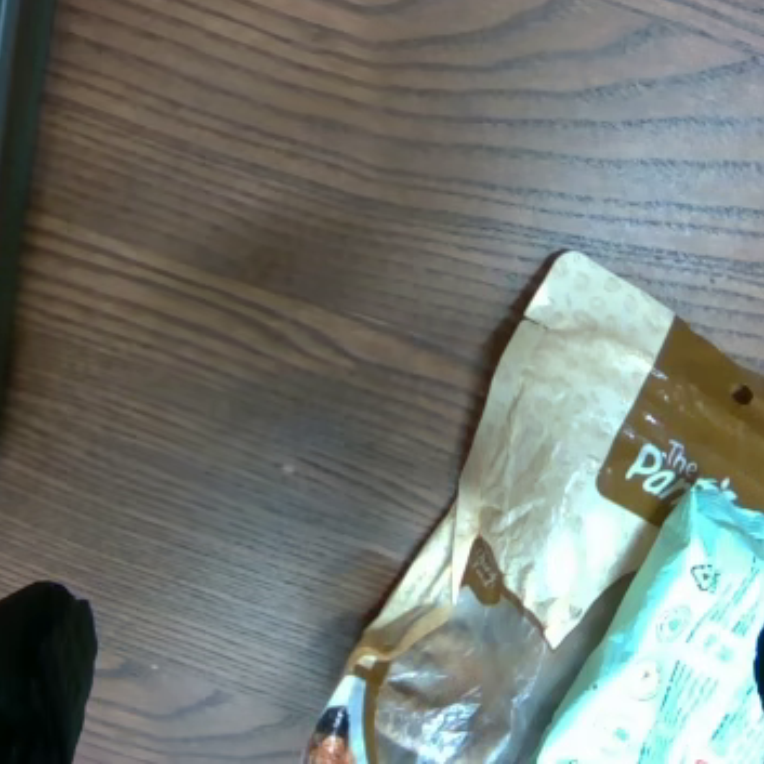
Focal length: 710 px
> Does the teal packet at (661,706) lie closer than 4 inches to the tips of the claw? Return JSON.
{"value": false}
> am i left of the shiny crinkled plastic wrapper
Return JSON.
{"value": true}
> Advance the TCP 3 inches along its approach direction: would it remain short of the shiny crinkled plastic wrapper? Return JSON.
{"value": true}
